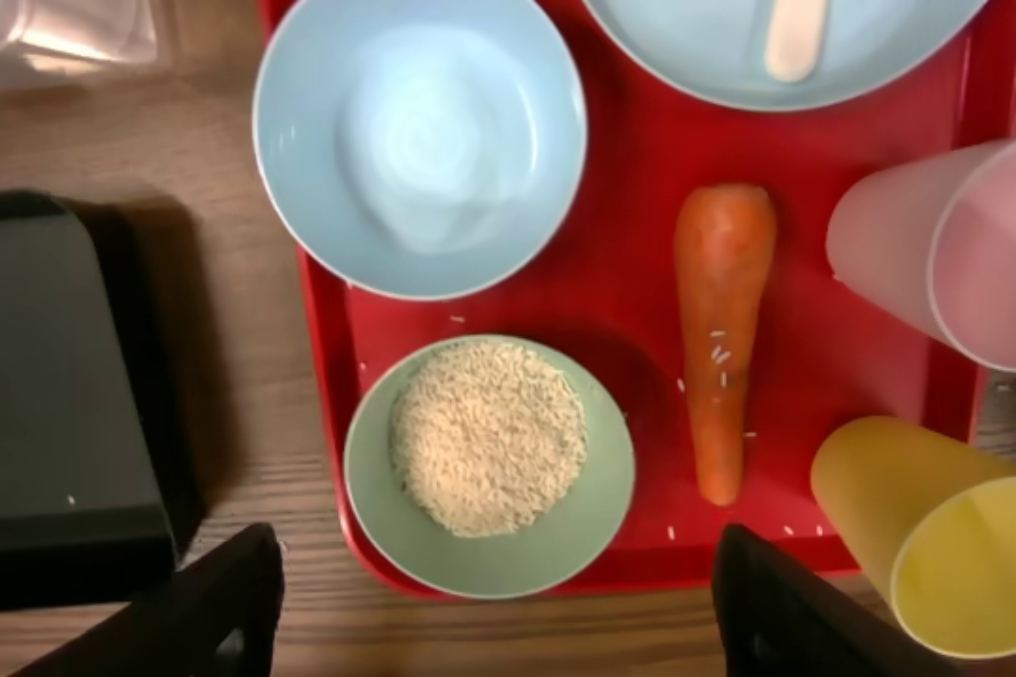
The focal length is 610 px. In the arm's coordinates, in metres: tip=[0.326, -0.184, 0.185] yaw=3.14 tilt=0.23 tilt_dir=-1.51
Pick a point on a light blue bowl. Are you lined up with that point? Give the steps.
Light blue bowl: pixel (420, 111)
Where the gripper would land: (508, 321)
Error right in the image ≈ -0.037 m
Error up in the image ≈ 0.091 m
Image right, in the arm's axes = (cos(yaw), sin(yaw)) = (cos(3.14), sin(3.14)) = (-1.000, 0.002)
Image up, in the arm's axes = (-sin(yaw), cos(yaw)) = (-0.002, -1.000)
Move = error right × image right + error up × image up = -0.037 × (-1.000, 0.002) + 0.091 × (-0.002, -1.000) = (0.037, -0.091) m
Goal = tip + move = (0.326, -0.184) + (0.037, -0.091) = (0.363, -0.275) m
Length of the move = √(0.037² + (-0.091)²) = 0.098 m
Lined up (within 0.02 m)? 0.098 ≥ 0.02, so no
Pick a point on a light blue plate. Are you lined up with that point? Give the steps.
Light blue plate: pixel (693, 38)
Where the gripper would land: (508, 321)
Error right in the image ≈ 0.075 m
Error up in the image ≈ 0.120 m
Image right, in the arm's axes = (cos(yaw), sin(yaw)) = (cos(3.14), sin(3.14)) = (-1.000, 0.002)
Image up, in the arm's axes = (-sin(yaw), cos(yaw)) = (-0.002, -1.000)
Move = error right × image right + error up × image up = 0.075 × (-1.000, 0.002) + 0.120 × (-0.002, -1.000) = (-0.075, -0.120) m
Goal = tip + move = (0.326, -0.184) + (-0.075, -0.120) = (0.251, -0.304) m
Length of the move = √((-0.075)² + (-0.120)²) = 0.142 m
Lined up (within 0.02 m)? 0.142 ≥ 0.02, so no
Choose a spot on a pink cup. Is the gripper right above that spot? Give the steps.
Pink cup: pixel (968, 228)
Where the gripper would land: (508, 321)
Error right in the image ≈ 0.156 m
Error up in the image ≈ 0.047 m
Image right, in the arm's axes = (cos(yaw), sin(yaw)) = (cos(3.14), sin(3.14)) = (-1.000, 0.002)
Image up, in the arm's axes = (-sin(yaw), cos(yaw)) = (-0.002, -1.000)
Move = error right × image right + error up × image up = 0.156 × (-1.000, 0.002) + 0.047 × (-0.002, -1.000) = (-0.156, -0.047) m
Goal = tip + move = (0.326, -0.184) + (-0.156, -0.047) = (0.170, -0.231) m
Length of the move = √((-0.156)² + (-0.047)²) = 0.163 m
Lined up (within 0.02 m)? 0.163 ≥ 0.02, so no
